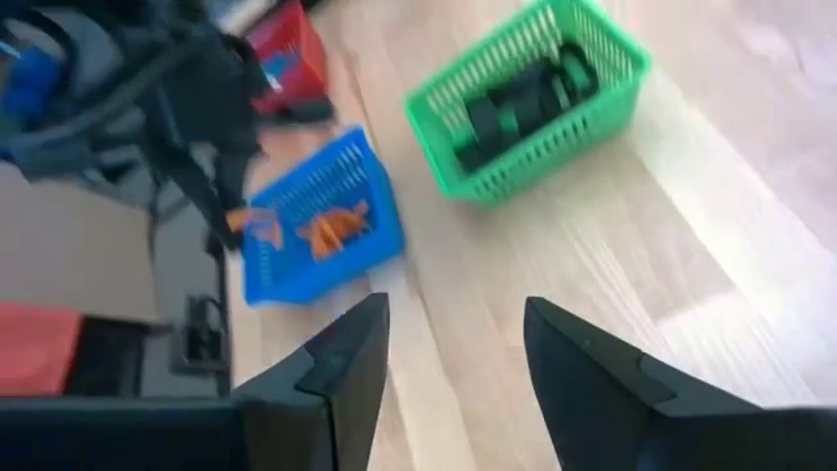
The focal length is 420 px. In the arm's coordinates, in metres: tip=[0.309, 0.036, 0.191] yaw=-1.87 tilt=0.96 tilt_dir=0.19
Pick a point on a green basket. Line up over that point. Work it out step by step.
Green basket: at (525, 39)
Where the gripper would land: (616, 384)
Error right in the image ≈ -0.010 m
Error up in the image ≈ 0.253 m
Image right, in the arm's axes = (cos(yaw), sin(yaw)) = (cos(-1.87), sin(-1.87)) = (-0.295, -0.956)
Image up, in the arm's axes = (-sin(yaw), cos(yaw)) = (0.956, -0.295)
Move = error right × image right + error up × image up = -0.010 × (-0.295, -0.956) + 0.253 × (0.956, -0.295) = (0.245, -0.065) m
Goal = tip + move = (0.309, 0.036) + (0.245, -0.065) = (0.554, -0.029) m
Distance to move = √(0.245² + (-0.065)²) = 0.253 m
Lined up before the move (within 0.02 m)? 0.253 ≥ 0.02, so no
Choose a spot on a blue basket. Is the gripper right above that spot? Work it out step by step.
Blue basket: at (338, 178)
Where the gripper would land: (616, 384)
Error right in the image ≈ -0.207 m
Error up in the image ≈ 0.198 m
Image right, in the arm's axes = (cos(yaw), sin(yaw)) = (cos(-1.87), sin(-1.87)) = (-0.295, -0.956)
Image up, in the arm's axes = (-sin(yaw), cos(yaw)) = (0.956, -0.295)
Move = error right × image right + error up × image up = -0.207 × (-0.295, -0.956) + 0.198 × (0.956, -0.295) = (0.250, 0.139) m
Goal = tip + move = (0.309, 0.036) + (0.250, 0.139) = (0.559, 0.175) m
Distance to move = √(0.250² + 0.139²) = 0.286 m
Lined up (within 0.02 m)? 0.286 ≥ 0.02, so no
